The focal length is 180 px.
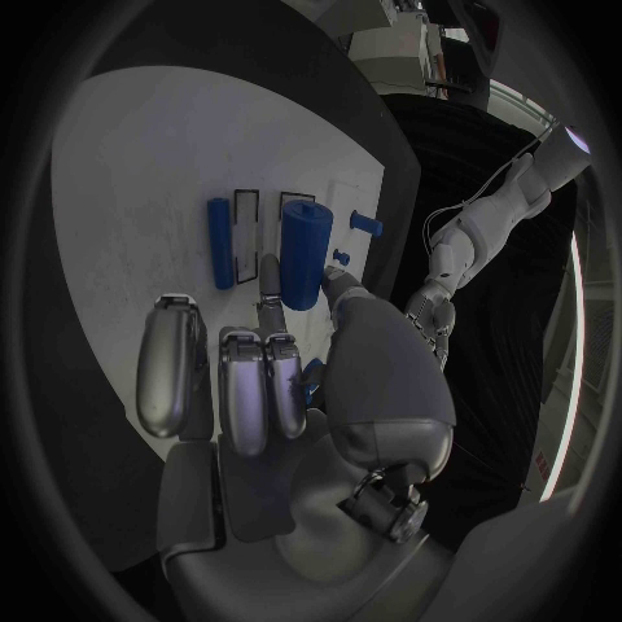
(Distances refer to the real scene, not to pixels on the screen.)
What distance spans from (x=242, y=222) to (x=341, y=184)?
0.138 metres

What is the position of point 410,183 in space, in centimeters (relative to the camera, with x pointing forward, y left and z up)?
(42.2, -31.5, 31.2)

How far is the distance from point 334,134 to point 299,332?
20.9cm

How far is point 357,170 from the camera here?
210 millimetres

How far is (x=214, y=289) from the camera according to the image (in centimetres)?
12.8

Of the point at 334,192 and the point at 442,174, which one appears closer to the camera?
the point at 334,192

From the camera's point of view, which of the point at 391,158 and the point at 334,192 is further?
the point at 391,158

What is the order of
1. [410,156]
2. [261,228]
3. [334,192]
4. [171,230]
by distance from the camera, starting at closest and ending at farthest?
[171,230], [261,228], [334,192], [410,156]

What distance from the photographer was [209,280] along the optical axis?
0.121 metres

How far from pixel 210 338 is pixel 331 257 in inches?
6.50

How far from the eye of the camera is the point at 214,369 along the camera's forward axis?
14.8 cm

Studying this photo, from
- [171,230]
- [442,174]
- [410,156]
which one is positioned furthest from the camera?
[442,174]

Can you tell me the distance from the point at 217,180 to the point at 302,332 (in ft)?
0.619

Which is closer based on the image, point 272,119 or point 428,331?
point 272,119

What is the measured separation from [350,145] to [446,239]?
269 millimetres

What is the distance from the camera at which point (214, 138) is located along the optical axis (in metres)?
0.085

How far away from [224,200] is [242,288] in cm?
6.6

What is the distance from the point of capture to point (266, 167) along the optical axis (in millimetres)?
121

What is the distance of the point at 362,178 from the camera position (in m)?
0.225

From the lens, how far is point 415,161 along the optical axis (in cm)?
40.7

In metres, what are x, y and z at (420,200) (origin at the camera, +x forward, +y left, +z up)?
(0.989, -0.808, 0.632)

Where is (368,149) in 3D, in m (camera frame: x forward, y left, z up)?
(0.216, -0.096, 0.201)

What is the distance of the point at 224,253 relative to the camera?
111 millimetres
